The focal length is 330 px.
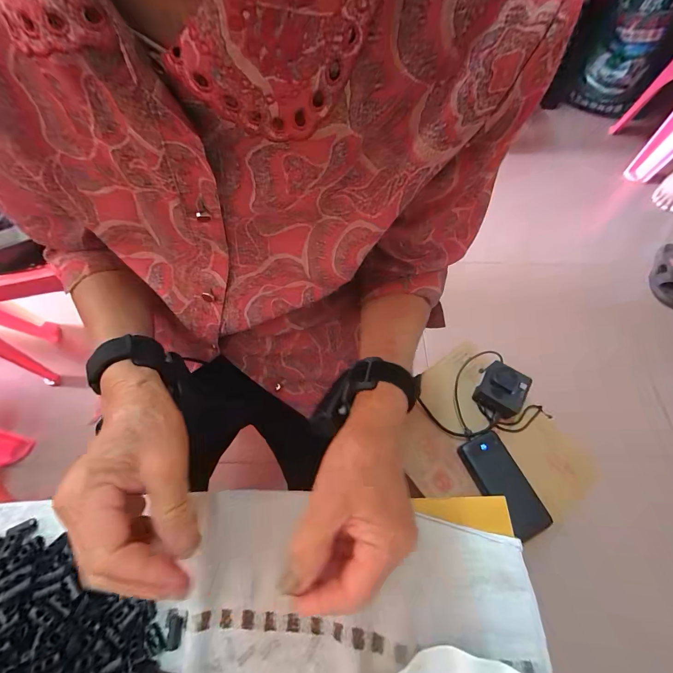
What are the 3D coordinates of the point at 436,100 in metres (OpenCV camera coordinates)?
(0.054, -0.126, 0.176)

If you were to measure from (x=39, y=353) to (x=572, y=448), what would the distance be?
1209 millimetres

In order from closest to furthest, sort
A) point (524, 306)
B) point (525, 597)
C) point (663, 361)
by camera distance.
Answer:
1. point (525, 597)
2. point (663, 361)
3. point (524, 306)

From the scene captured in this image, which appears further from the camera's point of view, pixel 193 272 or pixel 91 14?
pixel 193 272

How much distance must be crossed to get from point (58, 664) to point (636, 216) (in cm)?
190.7

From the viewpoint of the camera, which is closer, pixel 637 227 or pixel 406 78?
pixel 406 78

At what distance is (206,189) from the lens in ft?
0.727

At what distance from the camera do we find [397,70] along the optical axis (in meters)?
0.166

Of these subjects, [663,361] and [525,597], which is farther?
[663,361]

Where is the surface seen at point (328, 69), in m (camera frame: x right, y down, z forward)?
(-0.004, -0.127, 0.156)

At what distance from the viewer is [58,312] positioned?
0.914 meters

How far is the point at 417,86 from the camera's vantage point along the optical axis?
17.4cm

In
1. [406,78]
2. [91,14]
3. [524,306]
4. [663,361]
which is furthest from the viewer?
[524,306]

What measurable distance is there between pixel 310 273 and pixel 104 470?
20.1 cm

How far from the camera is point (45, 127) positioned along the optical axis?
205 mm

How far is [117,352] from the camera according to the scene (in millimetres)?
263

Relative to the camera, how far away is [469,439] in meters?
0.572

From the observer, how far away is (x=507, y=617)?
25.1cm

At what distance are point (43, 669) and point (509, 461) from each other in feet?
1.892

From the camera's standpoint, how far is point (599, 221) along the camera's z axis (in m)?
1.448

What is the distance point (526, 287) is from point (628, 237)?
0.462 meters

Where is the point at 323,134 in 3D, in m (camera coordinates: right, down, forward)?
(-0.007, -0.117, 0.190)

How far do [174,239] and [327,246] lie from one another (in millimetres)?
129
